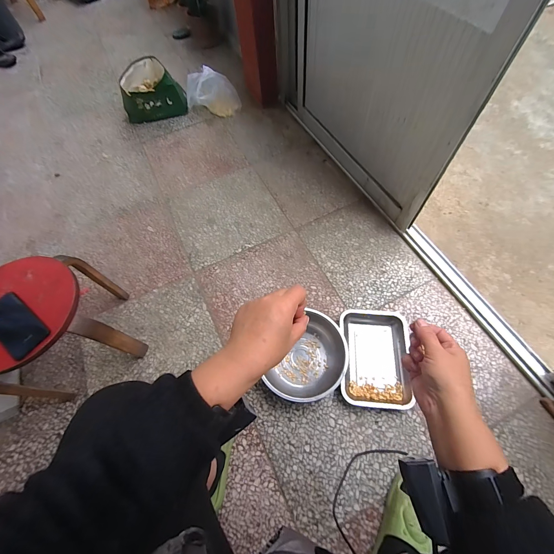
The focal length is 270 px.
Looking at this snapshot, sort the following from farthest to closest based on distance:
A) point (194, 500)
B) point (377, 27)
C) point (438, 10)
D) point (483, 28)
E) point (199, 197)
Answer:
point (199, 197) → point (377, 27) → point (438, 10) → point (483, 28) → point (194, 500)

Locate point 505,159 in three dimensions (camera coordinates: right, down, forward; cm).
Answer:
(112.6, -57.6, 133.9)

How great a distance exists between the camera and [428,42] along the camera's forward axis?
0.61 meters

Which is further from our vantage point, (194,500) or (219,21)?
(219,21)

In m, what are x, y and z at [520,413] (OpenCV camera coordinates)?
(0.650, 0.365, 0.728)

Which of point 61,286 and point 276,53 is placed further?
point 276,53

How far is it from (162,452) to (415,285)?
2.851 ft

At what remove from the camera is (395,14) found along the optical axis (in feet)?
2.14

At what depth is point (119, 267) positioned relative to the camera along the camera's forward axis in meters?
1.00

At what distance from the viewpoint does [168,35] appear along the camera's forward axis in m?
1.96

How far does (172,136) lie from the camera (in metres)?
1.36

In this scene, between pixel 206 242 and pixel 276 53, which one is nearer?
pixel 206 242

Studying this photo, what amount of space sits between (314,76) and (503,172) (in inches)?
39.63

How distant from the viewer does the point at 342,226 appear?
1.02 meters

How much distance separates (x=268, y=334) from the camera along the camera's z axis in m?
0.30

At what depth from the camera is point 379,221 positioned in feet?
3.36

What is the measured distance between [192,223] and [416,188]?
0.80 metres

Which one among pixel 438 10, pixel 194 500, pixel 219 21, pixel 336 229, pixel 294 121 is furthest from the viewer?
pixel 219 21

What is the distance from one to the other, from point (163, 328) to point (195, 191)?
605mm

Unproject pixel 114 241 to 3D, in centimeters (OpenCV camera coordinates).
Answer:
(-63.0, -13.8, 105.7)

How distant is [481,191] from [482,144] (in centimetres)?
34.5

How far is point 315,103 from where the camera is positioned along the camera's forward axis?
1165 mm

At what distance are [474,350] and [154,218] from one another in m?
1.22
